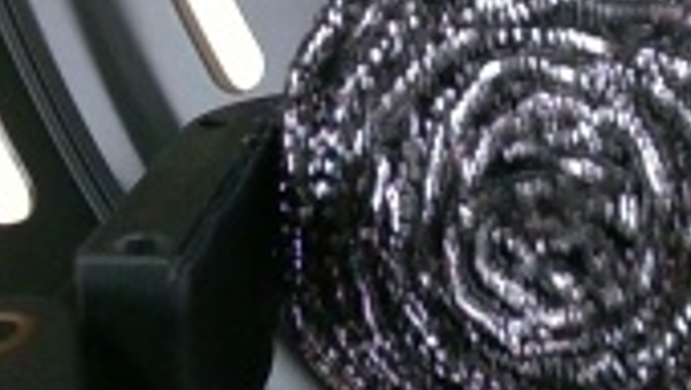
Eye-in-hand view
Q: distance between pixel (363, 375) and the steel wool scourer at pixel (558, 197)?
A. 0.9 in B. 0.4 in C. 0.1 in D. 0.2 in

A. 0.9 in

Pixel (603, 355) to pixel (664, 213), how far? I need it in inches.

0.5 in

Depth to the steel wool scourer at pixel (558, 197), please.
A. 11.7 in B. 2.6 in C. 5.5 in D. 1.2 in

B. 2.6 in

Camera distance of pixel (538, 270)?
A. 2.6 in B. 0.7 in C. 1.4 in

A. 2.6 in

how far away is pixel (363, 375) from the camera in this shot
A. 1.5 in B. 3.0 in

B. 3.0 in

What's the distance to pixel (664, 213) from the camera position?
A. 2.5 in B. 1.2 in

A. 2.5 in

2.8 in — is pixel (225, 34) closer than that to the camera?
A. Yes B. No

B. No

